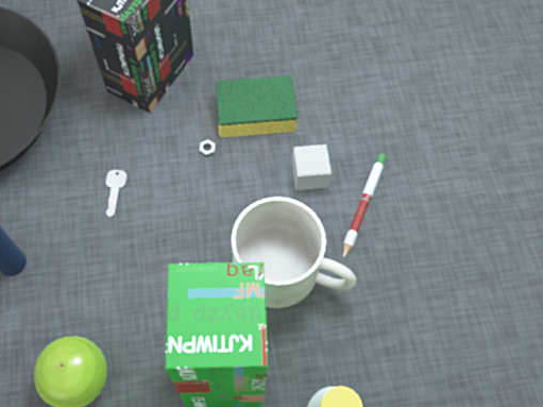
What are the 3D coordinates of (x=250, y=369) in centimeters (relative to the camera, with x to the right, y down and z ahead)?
(-1.5, 11.5, 46.9)

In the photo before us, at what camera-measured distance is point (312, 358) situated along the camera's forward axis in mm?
654

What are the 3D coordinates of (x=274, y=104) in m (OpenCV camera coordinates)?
(0.003, -0.109, 0.736)

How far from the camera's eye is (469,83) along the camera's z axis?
0.793 metres

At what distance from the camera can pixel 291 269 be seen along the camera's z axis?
68.6 cm

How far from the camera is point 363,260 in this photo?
69.7 cm

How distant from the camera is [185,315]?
0.475m

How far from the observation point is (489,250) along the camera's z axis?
70.7 cm

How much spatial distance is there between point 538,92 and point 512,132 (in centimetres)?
6.5

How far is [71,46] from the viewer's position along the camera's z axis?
2.624 feet

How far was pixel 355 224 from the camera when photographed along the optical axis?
704 mm

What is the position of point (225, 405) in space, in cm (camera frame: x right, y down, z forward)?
(-4.2, 18.4, 61.8)

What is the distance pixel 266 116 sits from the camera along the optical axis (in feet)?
2.392
